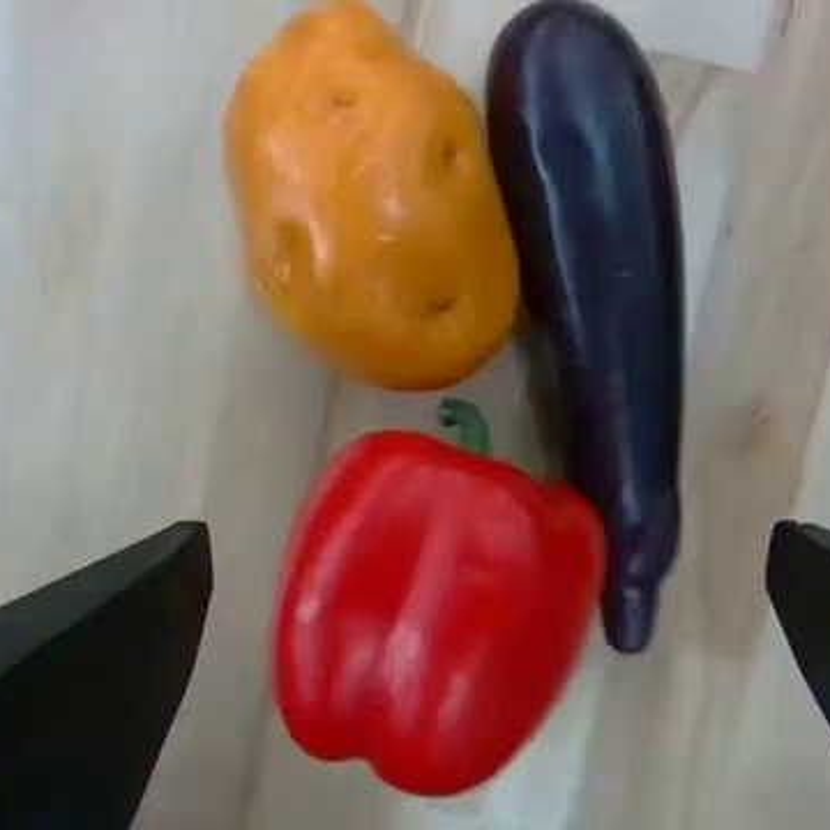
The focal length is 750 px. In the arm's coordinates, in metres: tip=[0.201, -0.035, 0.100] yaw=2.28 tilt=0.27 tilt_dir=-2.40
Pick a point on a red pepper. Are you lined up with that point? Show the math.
Red pepper: pixel (432, 609)
Going straight down, the gripper lands at: (479, 501)
Error right in the image ≈ -0.010 m
Error up in the image ≈ -0.021 m
Image right, in the arm's axes = (cos(yaw), sin(yaw)) = (cos(2.28), sin(2.28)) = (-0.651, 0.759)
Image up, in the arm's axes = (-sin(yaw), cos(yaw)) = (-0.759, -0.651)
Move = error right × image right + error up × image up = -0.010 × (-0.651, 0.759) + (-0.021) × (-0.759, -0.651) = (0.022, 0.006) m
New position = tip + move = (0.201, -0.035) + (0.022, 0.006) = (0.223, -0.029) m
Length of the move = √(0.022² + 0.006²) = 0.023 m
Lined up (within 0.02 m)? 0.023 ≥ 0.02, so no
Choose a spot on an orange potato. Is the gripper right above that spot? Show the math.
Orange potato: pixel (367, 201)
Going straight down, the gripper lands at: (479, 501)
Error right in the image ≈ -0.024 m
Error up in the image ≈ 0.063 m
Image right, in the arm's axes = (cos(yaw), sin(yaw)) = (cos(2.28), sin(2.28)) = (-0.651, 0.759)
Image up, in the arm's axes = (-sin(yaw), cos(yaw)) = (-0.759, -0.651)
Move = error right × image right + error up × image up = -0.024 × (-0.651, 0.759) + 0.063 × (-0.759, -0.651) = (-0.032, -0.059) m
New position = tip + move = (0.201, -0.035) + (-0.032, -0.059) = (0.169, -0.094) m
Length of the move = √((-0.032)² + (-0.059)²) = 0.067 m
Lined up (within 0.02 m)? 0.067 ≥ 0.02, so no
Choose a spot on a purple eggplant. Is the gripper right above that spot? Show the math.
Purple eggplant: pixel (593, 280)
Going straight down, the gripper lands at: (479, 501)
Error right in the image ≈ 0.029 m
Error up in the image ≈ 0.048 m
Image right, in the arm's axes = (cos(yaw), sin(yaw)) = (cos(2.28), sin(2.28)) = (-0.651, 0.759)
Image up, in the arm's axes = (-sin(yaw), cos(yaw)) = (-0.759, -0.651)
Move = error right × image right + error up × image up = 0.029 × (-0.651, 0.759) + 0.048 × (-0.759, -0.651) = (-0.055, -0.009) m
New position = tip + move = (0.201, -0.035) + (-0.055, -0.009) = (0.146, -0.044) m
Length of the move = √((-0.055)² + (-0.009)²) = 0.056 m
Lined up (within 0.02 m)? 0.056 ≥ 0.02, so no
